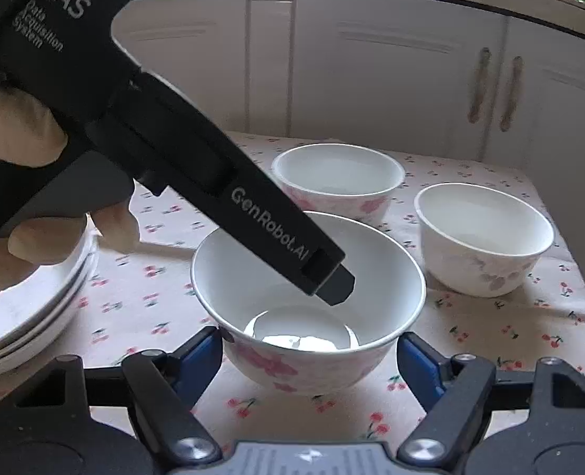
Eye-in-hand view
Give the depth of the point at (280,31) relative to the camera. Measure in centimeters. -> 65.6 cm
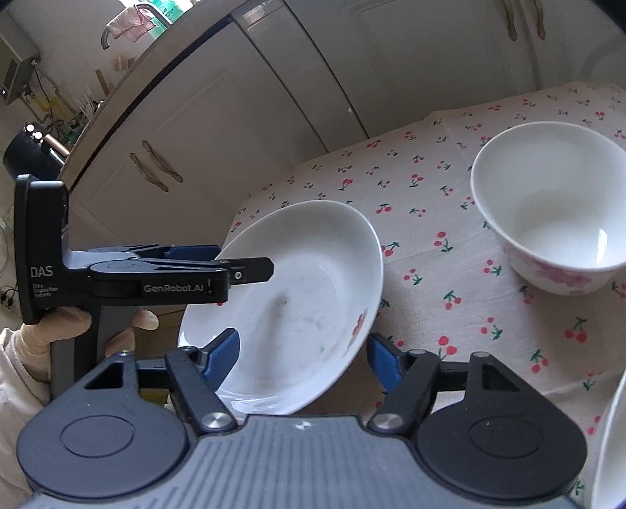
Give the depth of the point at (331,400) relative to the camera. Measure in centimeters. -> 16.4 cm
